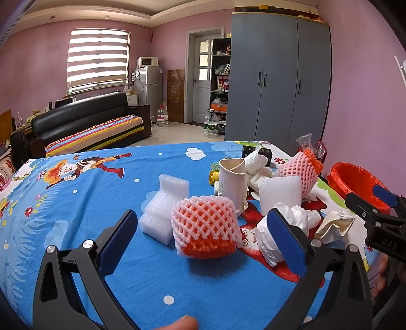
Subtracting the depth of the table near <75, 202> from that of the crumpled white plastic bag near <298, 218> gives -0.088 m.
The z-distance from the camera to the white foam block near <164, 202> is 0.227 m.
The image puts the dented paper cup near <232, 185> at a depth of 0.229 m.
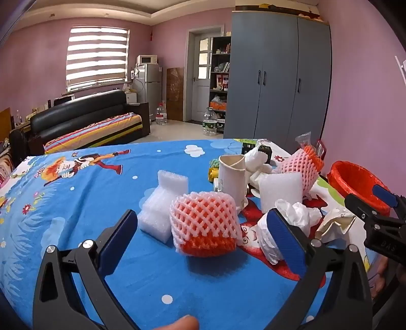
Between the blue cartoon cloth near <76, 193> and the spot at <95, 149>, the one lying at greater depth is the spot at <95, 149>.
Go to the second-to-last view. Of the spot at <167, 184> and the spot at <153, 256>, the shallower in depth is the spot at <153, 256>.
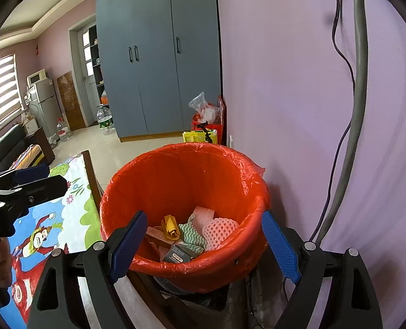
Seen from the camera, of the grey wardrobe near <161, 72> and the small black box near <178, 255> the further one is the grey wardrobe.
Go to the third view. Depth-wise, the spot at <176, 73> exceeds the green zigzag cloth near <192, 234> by 1.048 m.
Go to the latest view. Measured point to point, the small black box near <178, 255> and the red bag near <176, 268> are 0.097 m apart.
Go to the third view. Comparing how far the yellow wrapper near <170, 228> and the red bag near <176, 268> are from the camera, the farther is the yellow wrapper.
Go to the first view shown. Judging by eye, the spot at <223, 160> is 0.255 m from the camera.
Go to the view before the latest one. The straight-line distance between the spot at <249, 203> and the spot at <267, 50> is 1.796 m.
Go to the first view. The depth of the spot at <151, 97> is 3.009 m.
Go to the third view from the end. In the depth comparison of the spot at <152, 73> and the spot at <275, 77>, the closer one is the spot at <275, 77>.
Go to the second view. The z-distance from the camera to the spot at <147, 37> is 2.673 m.
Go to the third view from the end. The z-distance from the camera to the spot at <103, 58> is 2.105 m.
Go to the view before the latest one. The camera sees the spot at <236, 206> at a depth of 0.238 m.
